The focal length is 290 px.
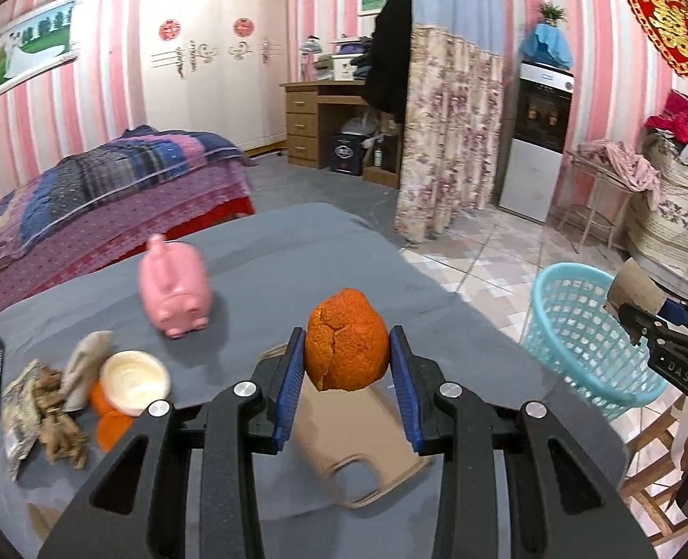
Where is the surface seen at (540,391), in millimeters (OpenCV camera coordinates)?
(177, 104, 206)

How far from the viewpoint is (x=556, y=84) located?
1.05 metres

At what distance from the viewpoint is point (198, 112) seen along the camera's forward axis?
6.548 ft

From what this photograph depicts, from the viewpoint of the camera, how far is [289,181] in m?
2.04

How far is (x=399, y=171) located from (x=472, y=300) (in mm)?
1159

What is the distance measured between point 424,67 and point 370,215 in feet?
2.88

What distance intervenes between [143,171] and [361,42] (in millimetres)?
1869

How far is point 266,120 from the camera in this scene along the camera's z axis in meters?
2.57

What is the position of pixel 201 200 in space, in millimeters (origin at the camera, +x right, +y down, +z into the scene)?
(-592, -321, 1069)

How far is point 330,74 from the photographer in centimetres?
205.4

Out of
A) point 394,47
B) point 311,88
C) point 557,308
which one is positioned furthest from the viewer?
point 311,88

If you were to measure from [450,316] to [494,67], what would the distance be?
148.8 centimetres

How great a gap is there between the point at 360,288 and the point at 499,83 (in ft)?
4.96

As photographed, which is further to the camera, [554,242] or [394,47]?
[554,242]

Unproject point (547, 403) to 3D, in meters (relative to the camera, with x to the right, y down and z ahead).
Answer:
(0.179, 0.113, 0.195)

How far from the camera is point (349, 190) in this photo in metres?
1.87

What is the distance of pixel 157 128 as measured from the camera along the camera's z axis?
1780 millimetres

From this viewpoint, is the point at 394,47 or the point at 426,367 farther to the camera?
the point at 394,47

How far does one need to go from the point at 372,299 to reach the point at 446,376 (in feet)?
0.37

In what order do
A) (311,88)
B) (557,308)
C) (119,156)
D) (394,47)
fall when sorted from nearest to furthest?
(557,308), (119,156), (394,47), (311,88)

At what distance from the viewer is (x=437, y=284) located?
32.4 centimetres

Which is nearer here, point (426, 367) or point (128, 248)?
point (426, 367)

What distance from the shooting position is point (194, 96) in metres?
1.89
